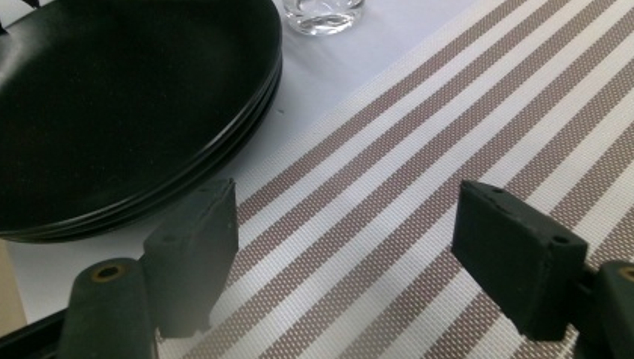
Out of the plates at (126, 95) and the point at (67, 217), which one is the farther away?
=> plates at (126, 95)
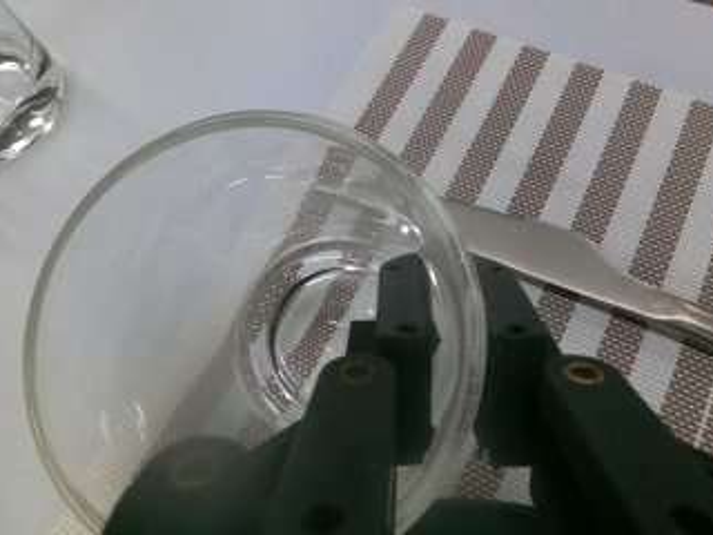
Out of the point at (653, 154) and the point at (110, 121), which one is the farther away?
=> point at (110, 121)
